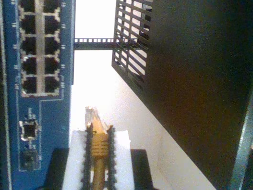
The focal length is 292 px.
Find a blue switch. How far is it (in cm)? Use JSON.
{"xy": [56, 117], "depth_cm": 21.6}
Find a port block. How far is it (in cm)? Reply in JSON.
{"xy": [40, 31], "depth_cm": 19.1}
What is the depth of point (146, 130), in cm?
333.9
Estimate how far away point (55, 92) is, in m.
0.210
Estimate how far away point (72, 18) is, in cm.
19.5
